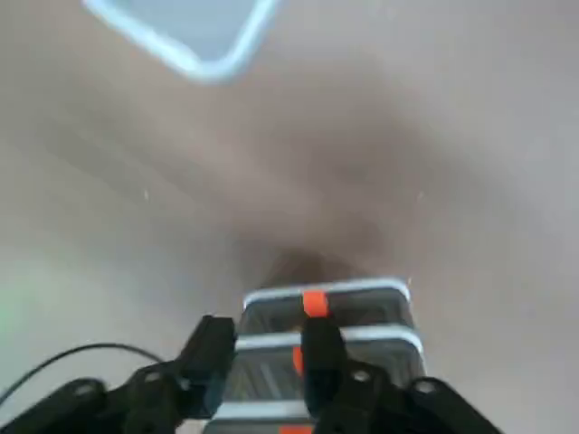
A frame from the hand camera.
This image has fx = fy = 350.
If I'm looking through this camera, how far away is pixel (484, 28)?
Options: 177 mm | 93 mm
177 mm

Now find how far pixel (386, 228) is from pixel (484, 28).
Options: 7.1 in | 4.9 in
4.9 in

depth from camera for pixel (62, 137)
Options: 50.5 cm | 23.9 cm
23.9 cm

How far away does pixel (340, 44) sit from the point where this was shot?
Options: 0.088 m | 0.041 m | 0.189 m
0.189 m

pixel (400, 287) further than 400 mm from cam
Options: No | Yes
No

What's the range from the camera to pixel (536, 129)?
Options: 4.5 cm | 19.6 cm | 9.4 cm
19.6 cm

